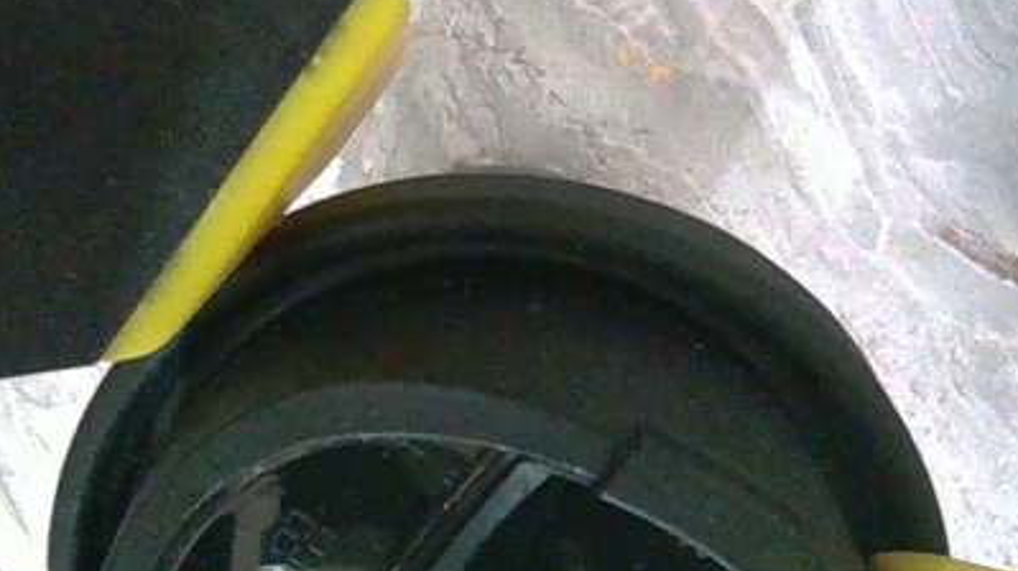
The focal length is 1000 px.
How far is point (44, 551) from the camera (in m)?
0.23
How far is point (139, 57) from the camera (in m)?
0.06
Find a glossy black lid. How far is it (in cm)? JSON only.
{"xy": [480, 383], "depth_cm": 7.6}
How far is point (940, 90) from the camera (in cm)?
19.1
